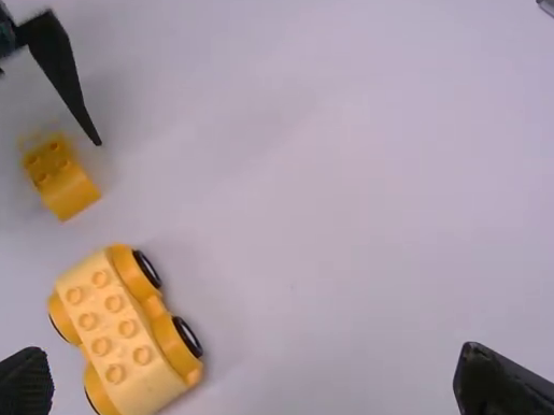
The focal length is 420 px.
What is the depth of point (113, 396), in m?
0.207
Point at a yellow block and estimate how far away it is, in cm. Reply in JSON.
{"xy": [67, 190], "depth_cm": 27.1}
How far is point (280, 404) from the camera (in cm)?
23.3
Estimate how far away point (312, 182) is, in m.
0.279
